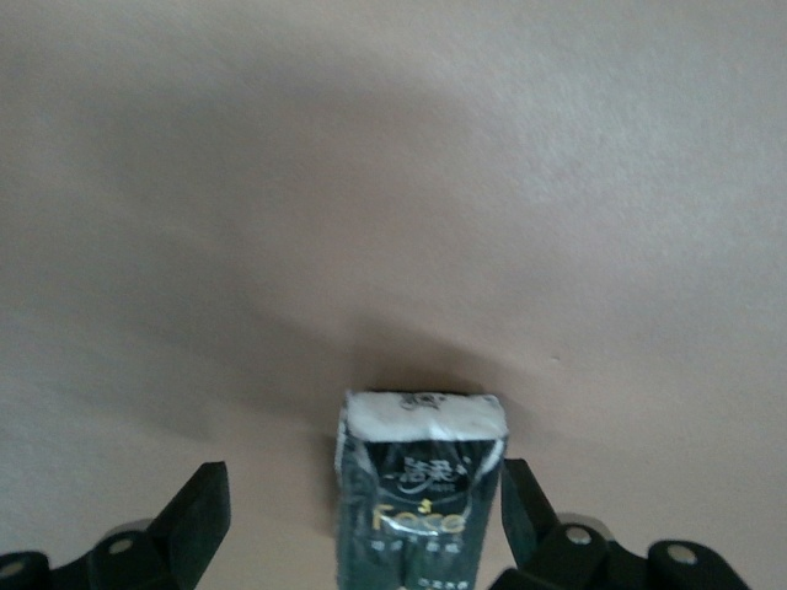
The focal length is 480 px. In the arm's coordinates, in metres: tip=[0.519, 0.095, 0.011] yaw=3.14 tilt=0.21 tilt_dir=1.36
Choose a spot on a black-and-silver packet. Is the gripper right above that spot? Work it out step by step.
Black-and-silver packet: pixel (421, 492)
Going straight down, the gripper lands at: (365, 470)
Error right in the picture ~ 0.019 m
Error up in the picture ~ 0.005 m (measured in the arm's xy plane; from this camera angle, the point appears below the landing spot)
Picture right, in the arm's axes = (cos(yaw), sin(yaw)) = (cos(3.14), sin(3.14)) = (-1.000, 0.002)
Picture up, in the arm's axes = (-sin(yaw), cos(yaw)) = (-0.002, -1.000)
Move = error right * picture right + error up * picture up = 0.019 * (-1.000, 0.002) + 0.005 * (-0.002, -1.000) = (-0.019, -0.005) m
New position = tip + move = (0.519, 0.095) + (-0.019, -0.005) = (0.500, 0.090) m
Distance to move = sqrt((-0.019)**2 + (-0.005)**2) = 0.01965 m
Lined up (within 0.02 m)? 0.01965 < 0.02, so yes
